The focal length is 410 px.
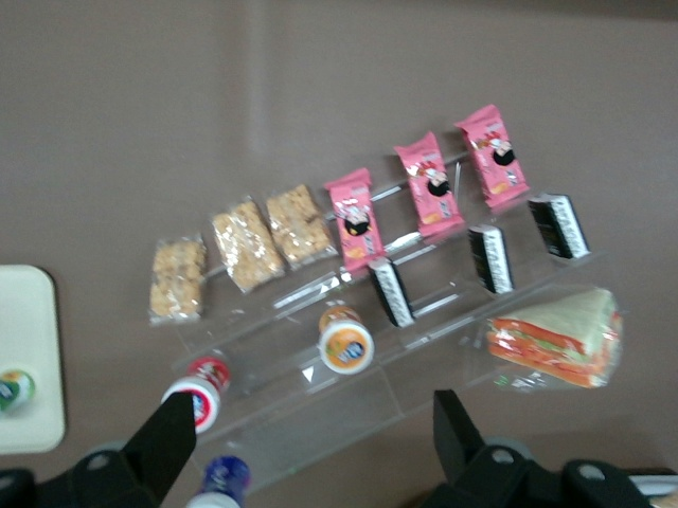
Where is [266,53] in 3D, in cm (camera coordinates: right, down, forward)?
(-10.5, -27.5, 55.3)

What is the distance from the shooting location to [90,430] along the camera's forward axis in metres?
0.59

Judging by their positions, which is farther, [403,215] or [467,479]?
[403,215]

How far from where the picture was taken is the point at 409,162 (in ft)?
1.72

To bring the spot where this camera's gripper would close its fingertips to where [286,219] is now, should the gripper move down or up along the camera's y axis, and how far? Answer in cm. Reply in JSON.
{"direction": "up", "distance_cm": 10.0}

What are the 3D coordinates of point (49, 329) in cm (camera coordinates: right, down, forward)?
(-41.5, 10.6, 56.9)

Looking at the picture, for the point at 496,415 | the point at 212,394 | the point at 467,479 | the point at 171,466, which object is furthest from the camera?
the point at 496,415

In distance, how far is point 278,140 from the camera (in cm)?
56.5

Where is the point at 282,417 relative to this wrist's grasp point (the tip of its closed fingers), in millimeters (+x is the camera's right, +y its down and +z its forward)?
(-81, 188, 446)

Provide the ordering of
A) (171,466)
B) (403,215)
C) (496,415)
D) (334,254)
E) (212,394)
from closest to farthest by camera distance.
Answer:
(171,466) < (212,394) < (334,254) < (403,215) < (496,415)

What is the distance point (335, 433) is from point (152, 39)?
2.013 feet

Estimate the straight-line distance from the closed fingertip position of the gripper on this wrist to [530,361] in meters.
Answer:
0.33

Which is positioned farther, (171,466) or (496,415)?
(496,415)

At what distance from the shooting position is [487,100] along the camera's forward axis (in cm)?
57.8

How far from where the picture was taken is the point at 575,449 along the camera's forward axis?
64.2 centimetres

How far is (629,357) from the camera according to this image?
0.63m

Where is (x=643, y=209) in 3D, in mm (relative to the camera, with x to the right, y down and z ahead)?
(451, -69, 608)

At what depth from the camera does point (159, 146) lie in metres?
0.56

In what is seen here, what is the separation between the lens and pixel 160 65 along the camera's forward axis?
0.55 meters

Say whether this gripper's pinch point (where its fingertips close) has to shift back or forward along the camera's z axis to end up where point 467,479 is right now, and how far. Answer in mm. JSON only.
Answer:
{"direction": "back", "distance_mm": 68}

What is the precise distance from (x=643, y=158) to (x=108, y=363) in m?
0.84

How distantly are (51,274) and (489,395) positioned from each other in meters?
0.66

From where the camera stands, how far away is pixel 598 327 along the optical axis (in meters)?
0.38

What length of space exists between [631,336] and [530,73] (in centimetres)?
43.0

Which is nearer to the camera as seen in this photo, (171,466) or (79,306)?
(171,466)

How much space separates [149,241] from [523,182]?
51.5 centimetres

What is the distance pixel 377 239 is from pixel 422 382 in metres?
0.24
